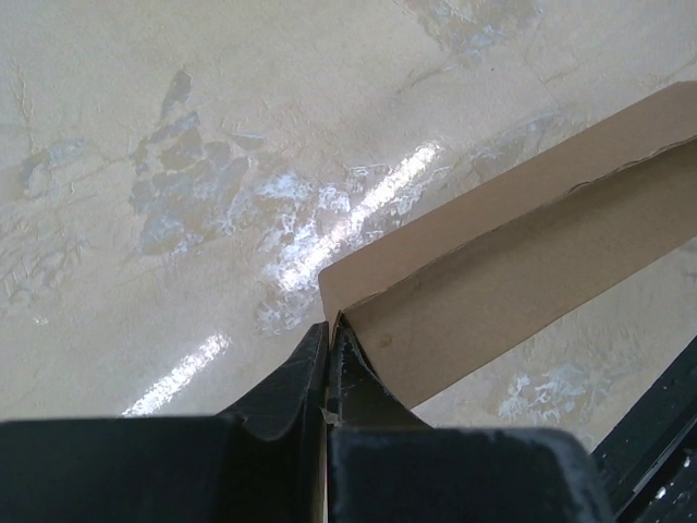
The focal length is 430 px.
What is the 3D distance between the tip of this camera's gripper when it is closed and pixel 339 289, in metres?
0.02

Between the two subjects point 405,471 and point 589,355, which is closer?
point 405,471

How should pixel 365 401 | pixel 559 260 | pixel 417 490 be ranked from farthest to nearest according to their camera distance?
pixel 559 260, pixel 365 401, pixel 417 490

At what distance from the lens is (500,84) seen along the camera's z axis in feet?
0.89

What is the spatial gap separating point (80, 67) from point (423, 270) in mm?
254

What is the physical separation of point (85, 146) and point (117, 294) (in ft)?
0.30

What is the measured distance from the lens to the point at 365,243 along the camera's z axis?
0.833 ft

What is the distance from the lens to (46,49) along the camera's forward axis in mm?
259

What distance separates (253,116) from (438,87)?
11.8 cm

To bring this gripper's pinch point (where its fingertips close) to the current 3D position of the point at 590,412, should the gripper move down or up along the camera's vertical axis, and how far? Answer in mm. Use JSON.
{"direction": "down", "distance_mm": 63}

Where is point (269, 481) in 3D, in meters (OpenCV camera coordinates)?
(-0.010, 0.025, 0.049)

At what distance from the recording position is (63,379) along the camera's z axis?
0.24 meters

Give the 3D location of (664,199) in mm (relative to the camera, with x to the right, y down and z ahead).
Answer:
(120, -25, 162)

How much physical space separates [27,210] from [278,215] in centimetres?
14.7

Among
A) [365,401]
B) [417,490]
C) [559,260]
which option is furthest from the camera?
[559,260]

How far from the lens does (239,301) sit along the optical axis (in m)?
0.25

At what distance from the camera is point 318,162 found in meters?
0.26

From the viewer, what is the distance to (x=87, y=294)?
0.794 ft

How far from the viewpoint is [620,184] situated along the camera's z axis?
0.538 ft

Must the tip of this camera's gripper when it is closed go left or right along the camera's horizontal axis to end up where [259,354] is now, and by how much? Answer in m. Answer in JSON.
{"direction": "left", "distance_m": 0.047}

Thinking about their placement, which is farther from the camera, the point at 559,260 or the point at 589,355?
the point at 589,355

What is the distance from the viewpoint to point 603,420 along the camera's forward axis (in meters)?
0.25

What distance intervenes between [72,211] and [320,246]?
14.8 cm

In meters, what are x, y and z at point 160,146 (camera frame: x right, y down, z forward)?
(-0.118, -0.072, 0.255)

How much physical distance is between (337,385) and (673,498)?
0.860 ft

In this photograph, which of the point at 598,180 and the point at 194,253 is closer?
the point at 598,180

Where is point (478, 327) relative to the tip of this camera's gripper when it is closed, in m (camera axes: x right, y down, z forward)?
(0.053, -0.002, 0.005)
